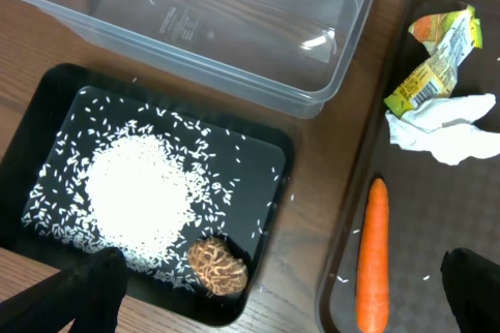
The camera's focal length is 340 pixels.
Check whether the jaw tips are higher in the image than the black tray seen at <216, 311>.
Yes.

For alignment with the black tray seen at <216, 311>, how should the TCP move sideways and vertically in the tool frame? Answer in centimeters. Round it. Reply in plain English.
7 cm to the left and 21 cm down in the end effector's frame.

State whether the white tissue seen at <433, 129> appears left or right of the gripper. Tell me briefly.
Confirmed: right.

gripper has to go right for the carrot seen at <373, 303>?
Yes

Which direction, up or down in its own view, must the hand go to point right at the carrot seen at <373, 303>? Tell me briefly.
Down in the wrist-cam view.

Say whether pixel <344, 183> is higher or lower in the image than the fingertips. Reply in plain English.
Pixel <344, 183> is higher in the image.

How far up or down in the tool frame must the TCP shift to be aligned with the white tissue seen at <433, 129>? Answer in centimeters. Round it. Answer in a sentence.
The gripper's vertical error to the white tissue seen at <433, 129>, expressed in its own frame, is 6 cm down.

